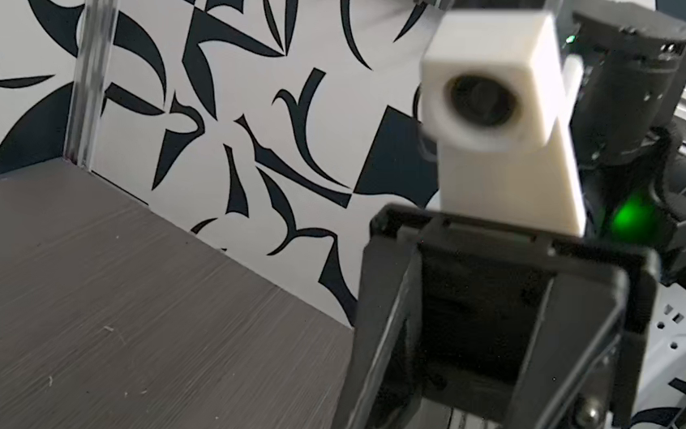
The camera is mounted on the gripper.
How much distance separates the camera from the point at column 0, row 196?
around 762 millimetres
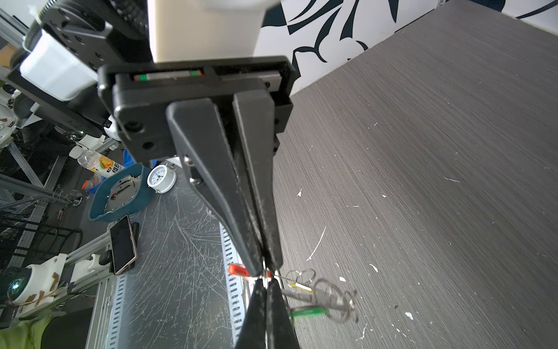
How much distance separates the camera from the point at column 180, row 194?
around 640 millimetres
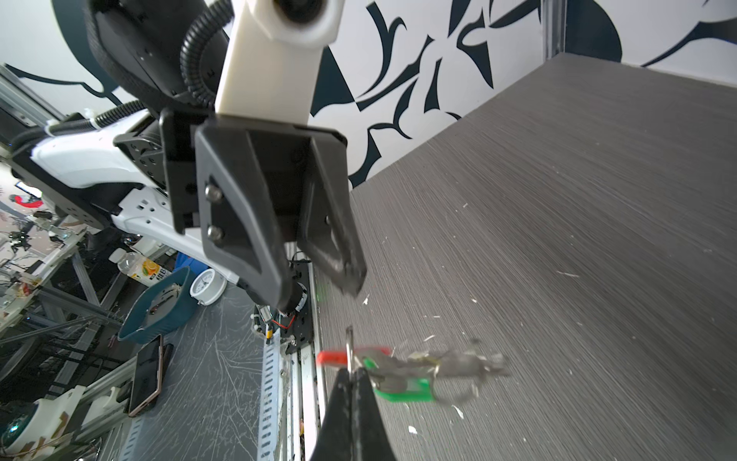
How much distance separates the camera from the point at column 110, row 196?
around 367 millimetres
